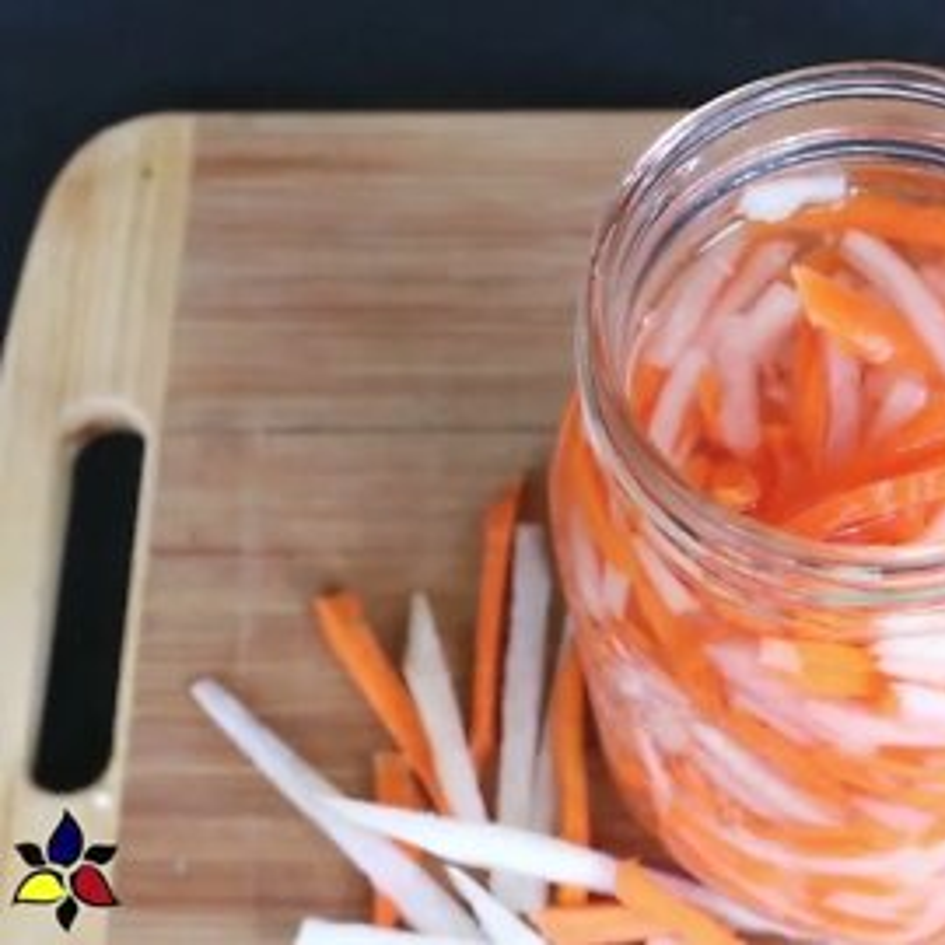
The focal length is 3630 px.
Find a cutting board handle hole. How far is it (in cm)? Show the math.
Pixel: (89, 614)
Endpoints: (68, 792), (113, 432)
Size in pixels = √((113 - 68)² + (792 - 432)²) = 363 px
Physical size ≈ 7.2 cm
Depth = focal length · physical size / size in pixels = 3630 · 7.2 / 363 = 72.0 cm
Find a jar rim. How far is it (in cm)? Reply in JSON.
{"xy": [834, 558], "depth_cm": 55.6}
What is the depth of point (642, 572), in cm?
59.3
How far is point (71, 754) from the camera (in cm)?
70.1
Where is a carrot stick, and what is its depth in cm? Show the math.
Pixel: (491, 621)
Endpoints: (481, 775), (509, 484)
Size in pixels = √((509 - 481)² + (775 - 484)²) = 292 px
Physical size ≈ 5.5 cm
Depth = focal length · physical size / size in pixels = 3630 · 5.5 / 292 = 68.4 cm
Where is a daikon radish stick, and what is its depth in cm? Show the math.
Pixel: (523, 705)
Endpoints: (512, 908), (533, 526)
Size in pixels = √((533 - 512)² + (908 - 526)²) = 383 px
Physical size ≈ 7.1 cm
Depth = focal length · physical size / size in pixels = 3630 · 7.1 / 383 = 67.3 cm
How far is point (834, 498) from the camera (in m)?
0.581
